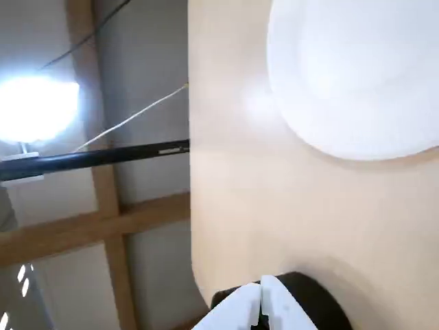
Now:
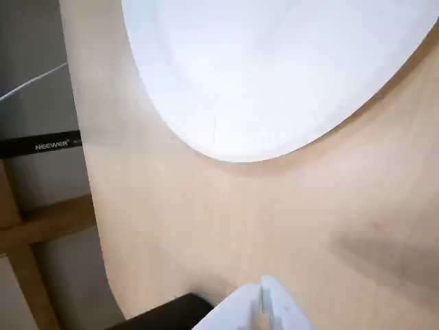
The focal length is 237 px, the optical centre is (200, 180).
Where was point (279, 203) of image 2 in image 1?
[398, 190]
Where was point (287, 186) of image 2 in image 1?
[407, 176]
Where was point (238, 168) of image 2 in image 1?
[359, 163]
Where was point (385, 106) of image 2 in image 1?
out of view
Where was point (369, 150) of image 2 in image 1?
out of view
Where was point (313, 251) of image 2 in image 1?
[427, 228]
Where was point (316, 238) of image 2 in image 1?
[431, 217]
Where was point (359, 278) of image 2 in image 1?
out of view
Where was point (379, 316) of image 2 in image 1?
out of view
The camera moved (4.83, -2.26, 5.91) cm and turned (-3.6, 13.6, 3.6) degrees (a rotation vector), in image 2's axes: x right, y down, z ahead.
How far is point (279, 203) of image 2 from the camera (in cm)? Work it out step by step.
Match in image 1: (398, 190)
Lens distortion: small
Corrected for the turn = (398, 190) rotated by (3.6, -13.6, -3.6) degrees = (317, 166)
Shift in x = 317 - 279 = 38 px
Pixels from centre = 317 - 200 = 117 px
Depth = (focal length × move right - pixels from centre × move ahead) / shift = (237 × 4.83 - 117 × 5.91) / 38 = (1144.71 - 691.47) / 38 = 453.24 / 38 = 11.9 cm
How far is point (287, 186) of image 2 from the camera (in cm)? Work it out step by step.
Match in image 1: (407, 176)
Lens distortion: small
Corrected for the turn = (407, 176) rotated by (3.6, -13.6, -3.6) degrees = (323, 153)
Shift in x = 323 - 287 = 36 px
Pixels from centre = 323 - 200 = 123 px
Depth = (focal length × move right - pixels from centre × move ahead) / shift = (237 × 4.83 - 123 × 5.91) / 36 = (1144.71 - 726.93) / 36 = 417.78 / 36 = 11.6 cm
